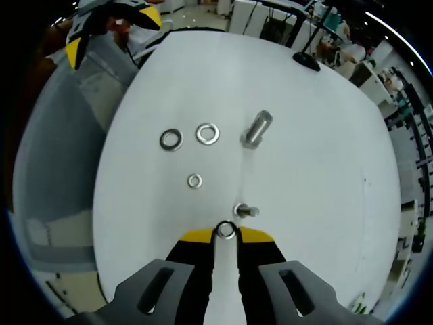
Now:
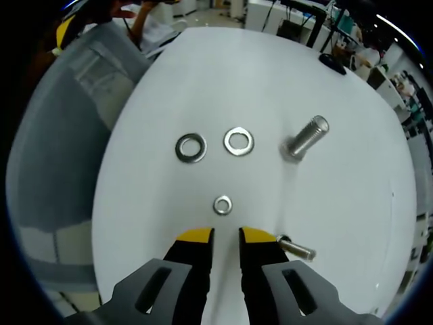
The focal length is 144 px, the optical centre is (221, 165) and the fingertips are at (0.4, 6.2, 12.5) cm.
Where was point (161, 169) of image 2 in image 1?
[149, 157]
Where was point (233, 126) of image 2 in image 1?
[203, 121]
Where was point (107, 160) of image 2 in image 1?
[105, 156]
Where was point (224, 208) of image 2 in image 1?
[195, 183]
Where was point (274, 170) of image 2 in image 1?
[235, 154]
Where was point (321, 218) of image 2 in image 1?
[279, 195]
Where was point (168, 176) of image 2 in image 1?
[153, 163]
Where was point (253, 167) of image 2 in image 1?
[219, 153]
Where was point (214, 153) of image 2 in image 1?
[188, 143]
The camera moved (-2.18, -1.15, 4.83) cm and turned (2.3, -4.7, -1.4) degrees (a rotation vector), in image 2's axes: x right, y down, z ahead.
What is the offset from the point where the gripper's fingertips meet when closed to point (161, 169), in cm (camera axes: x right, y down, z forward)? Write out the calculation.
Match in image 1: (149, 157)
Lens distortion: small
Corrected for the turn = (149, 157) rotated by (-2.3, 4.7, 1.4) degrees = (163, 161)
Parallax in y = 161 - 169 = -8 px, too small to triangulate
Depth by eye ≈ 14.9 cm
Right of the camera ≈ -6.6 cm
Down from the camera ≈ 0.5 cm
Offset = (right, down, depth) - fingertips = (-6.6, 0.5, 14.9) - (0.4, 6.2, 12.5) = (-7.0, -5.7, 2.4) cm
Would closing now pinch that exact spot? no
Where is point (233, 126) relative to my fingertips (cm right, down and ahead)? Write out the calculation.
Match in image 1: (203, 121)
Lens distortion: small
Corrected for the turn = (203, 121) rotated by (-2.3, 4.7, 1.4) degrees = (216, 127)
Parallax in x = 216 - 233 = -17 px
Pixels from centre = 216 - 221 = -5 px
Depth = (focal length × move right - pixels from centre × move ahead) / parallax = (144 × (-2.18) - (-5) × 4.83) / (-17) = (-313.92 - (-24.15)) / (-17) = -289.77 / (-17) = 17.0 cm
Right of the camera ≈ 1.4 cm
Down from the camera ≈ -4.8 cm
Offset = (right, down, depth) - fingertips = (1.4, -4.8, 17.0) - (0.4, 6.2, 12.5) = (1.0, -11.0, 4.5) cm
Would closing now pinch that exact spot? no
